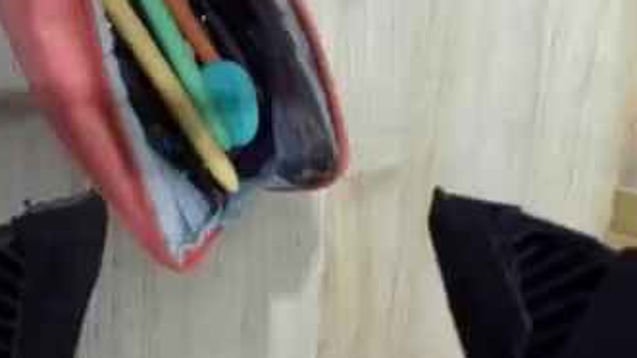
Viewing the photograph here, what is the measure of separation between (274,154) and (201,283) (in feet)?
0.279

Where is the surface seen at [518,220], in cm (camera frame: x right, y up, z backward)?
(4.5, -0.9, -16.4)

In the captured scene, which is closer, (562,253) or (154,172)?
(562,253)

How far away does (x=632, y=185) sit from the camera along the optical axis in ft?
1.580

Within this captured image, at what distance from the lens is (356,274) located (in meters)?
0.406

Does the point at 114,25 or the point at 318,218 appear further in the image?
the point at 318,218

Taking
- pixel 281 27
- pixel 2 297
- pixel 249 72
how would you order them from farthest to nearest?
pixel 249 72 → pixel 281 27 → pixel 2 297

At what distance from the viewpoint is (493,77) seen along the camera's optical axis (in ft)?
1.384

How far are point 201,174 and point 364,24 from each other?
0.130 meters

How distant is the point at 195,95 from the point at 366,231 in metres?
0.143

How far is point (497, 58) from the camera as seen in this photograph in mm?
421

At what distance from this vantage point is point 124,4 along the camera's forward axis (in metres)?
0.283

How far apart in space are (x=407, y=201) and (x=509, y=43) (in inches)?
4.38

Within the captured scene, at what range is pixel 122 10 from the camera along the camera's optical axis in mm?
283

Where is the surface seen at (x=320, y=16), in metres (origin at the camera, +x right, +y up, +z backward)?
(0.001, 0.086, -0.371)

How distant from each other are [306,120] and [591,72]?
9.12 inches

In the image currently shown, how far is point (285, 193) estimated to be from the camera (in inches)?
14.95

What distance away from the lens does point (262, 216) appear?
37.6 cm

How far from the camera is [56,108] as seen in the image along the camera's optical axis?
26.2cm

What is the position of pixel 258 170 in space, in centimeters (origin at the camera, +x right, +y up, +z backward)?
(-2.9, 0.4, -33.1)

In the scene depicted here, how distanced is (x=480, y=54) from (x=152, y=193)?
22.4cm

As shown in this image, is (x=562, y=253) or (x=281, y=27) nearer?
(x=562, y=253)

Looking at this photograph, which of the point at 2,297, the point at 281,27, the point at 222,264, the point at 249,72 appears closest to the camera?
the point at 2,297
